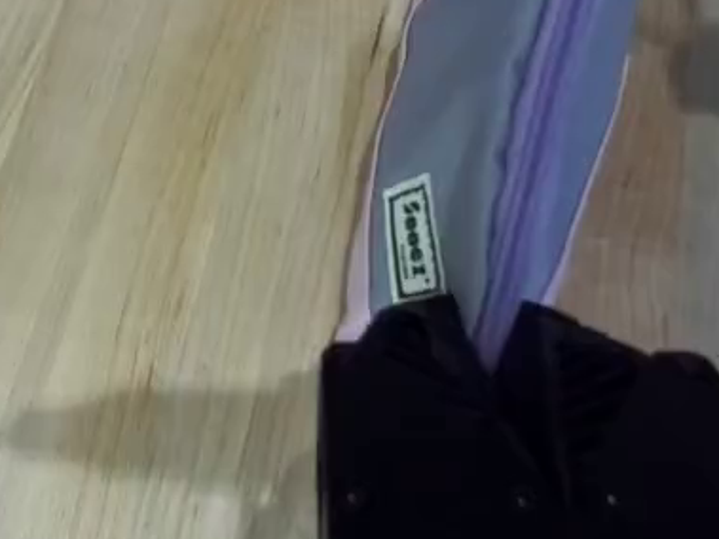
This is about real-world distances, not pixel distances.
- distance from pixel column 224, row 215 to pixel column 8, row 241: 9 centimeters
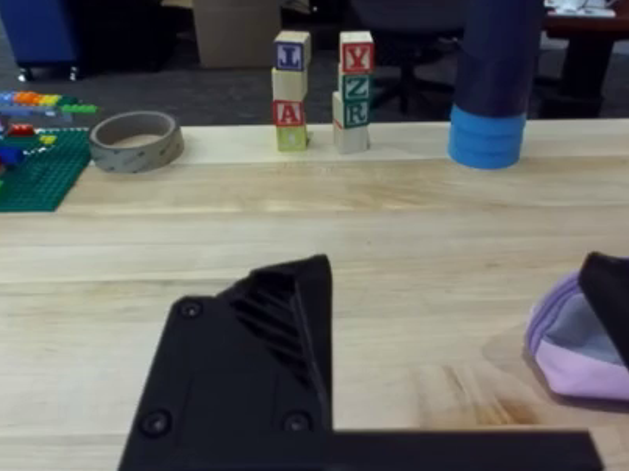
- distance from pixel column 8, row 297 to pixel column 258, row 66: 297 centimeters
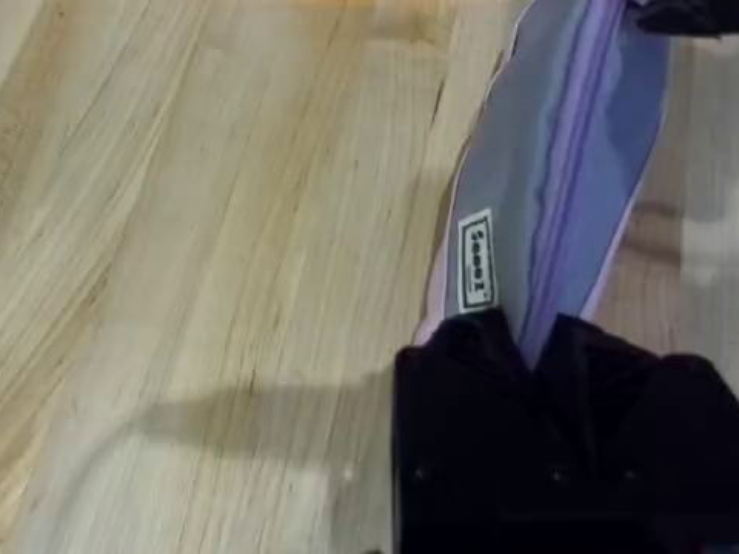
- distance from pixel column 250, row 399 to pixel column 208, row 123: 15 centimeters
